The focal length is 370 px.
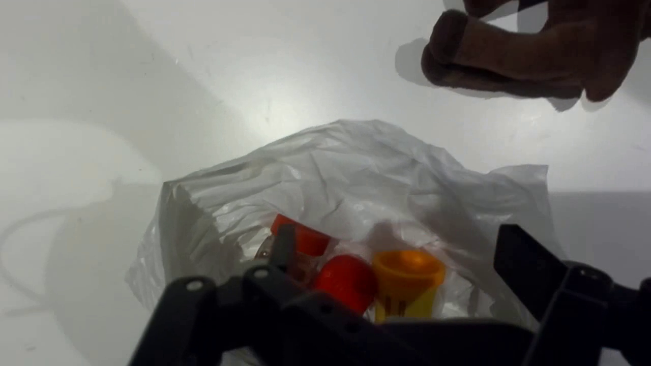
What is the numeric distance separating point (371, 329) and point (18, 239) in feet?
1.270

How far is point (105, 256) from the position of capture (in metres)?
0.330

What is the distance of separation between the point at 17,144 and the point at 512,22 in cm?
42.1

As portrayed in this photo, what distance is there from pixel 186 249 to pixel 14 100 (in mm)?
220

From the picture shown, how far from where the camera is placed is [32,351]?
0.348 metres

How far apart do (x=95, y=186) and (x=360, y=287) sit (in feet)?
0.805

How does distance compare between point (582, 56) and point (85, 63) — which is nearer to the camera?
point (582, 56)

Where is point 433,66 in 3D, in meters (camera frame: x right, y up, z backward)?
(0.073, 0.081, -0.254)

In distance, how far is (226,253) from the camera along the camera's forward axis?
0.957 feet

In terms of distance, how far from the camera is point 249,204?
28.7 cm

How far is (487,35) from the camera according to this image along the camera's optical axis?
0.723 ft

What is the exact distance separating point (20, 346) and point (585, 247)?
0.494 meters

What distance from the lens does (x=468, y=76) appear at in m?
0.250

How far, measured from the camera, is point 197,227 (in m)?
0.282

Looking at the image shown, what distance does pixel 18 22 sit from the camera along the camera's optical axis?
0.324 metres

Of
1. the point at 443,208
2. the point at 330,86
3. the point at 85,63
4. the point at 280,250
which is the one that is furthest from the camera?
the point at 85,63

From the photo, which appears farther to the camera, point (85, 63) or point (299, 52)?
point (85, 63)

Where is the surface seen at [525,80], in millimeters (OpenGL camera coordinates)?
(123, 65, -232)

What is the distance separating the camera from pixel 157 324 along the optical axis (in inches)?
3.62

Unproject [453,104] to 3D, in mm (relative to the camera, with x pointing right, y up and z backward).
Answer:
(95, 60, -279)

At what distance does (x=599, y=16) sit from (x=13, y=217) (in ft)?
1.556

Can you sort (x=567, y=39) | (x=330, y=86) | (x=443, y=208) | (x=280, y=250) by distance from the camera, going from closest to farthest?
(x=280, y=250)
(x=567, y=39)
(x=443, y=208)
(x=330, y=86)

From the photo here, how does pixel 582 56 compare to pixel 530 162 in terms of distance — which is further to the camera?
pixel 530 162
